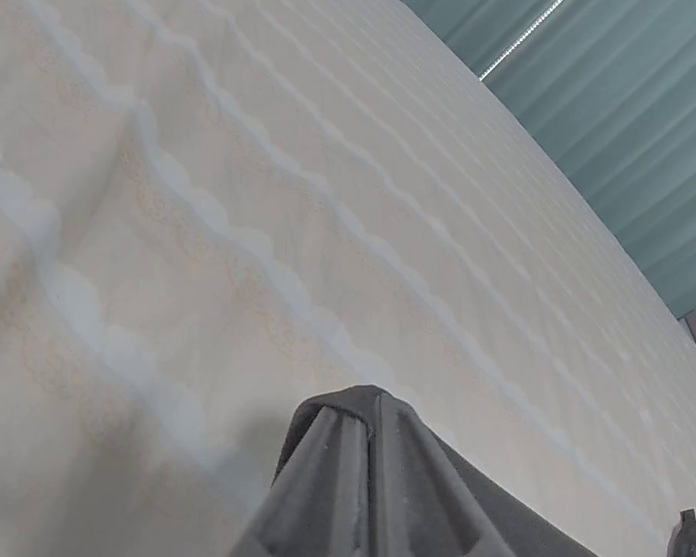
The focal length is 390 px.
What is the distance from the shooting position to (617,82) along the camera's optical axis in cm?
108.3

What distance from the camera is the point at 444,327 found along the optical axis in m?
0.259

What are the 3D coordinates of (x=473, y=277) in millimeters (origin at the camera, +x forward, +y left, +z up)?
(318, -103, -1)

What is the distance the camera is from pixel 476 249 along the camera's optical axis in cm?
34.9

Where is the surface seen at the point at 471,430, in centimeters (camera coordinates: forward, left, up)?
(22.4, -7.1, -9.1)

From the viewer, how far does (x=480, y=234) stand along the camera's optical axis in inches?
14.63

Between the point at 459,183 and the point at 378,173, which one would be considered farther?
the point at 459,183

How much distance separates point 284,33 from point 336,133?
14.5 cm

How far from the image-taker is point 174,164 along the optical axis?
18.7 cm

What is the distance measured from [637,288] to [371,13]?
865mm

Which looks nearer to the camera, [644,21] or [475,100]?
[475,100]

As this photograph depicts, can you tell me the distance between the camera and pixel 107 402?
121mm

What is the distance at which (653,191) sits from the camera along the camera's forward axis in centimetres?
122.1

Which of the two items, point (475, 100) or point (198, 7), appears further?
point (475, 100)

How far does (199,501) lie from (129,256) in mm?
95

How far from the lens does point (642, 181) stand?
1.219 metres

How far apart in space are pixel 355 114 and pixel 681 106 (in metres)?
1.410

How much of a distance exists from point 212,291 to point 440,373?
13.9 centimetres

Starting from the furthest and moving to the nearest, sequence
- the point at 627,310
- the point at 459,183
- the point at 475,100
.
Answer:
the point at 475,100 → the point at 627,310 → the point at 459,183

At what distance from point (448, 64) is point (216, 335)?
2.866 ft

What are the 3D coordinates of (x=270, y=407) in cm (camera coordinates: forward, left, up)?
(15.9, 3.1, -5.3)

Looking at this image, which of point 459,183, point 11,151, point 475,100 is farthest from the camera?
point 475,100

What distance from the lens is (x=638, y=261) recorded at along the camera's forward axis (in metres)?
1.389
